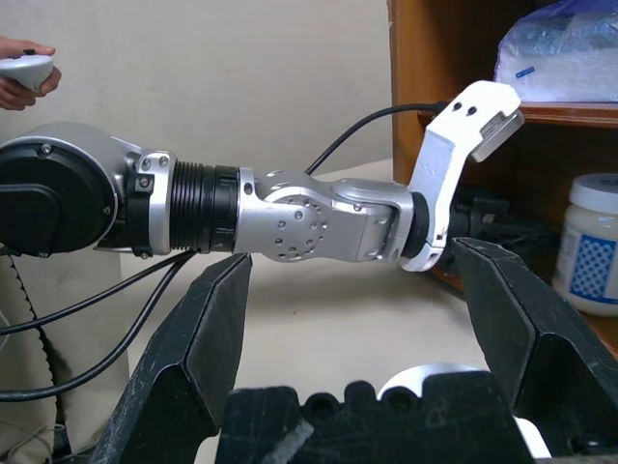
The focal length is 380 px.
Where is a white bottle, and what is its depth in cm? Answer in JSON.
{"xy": [586, 266], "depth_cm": 22.4}
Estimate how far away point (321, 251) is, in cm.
25.3
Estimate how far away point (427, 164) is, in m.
0.256
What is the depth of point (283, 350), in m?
0.264
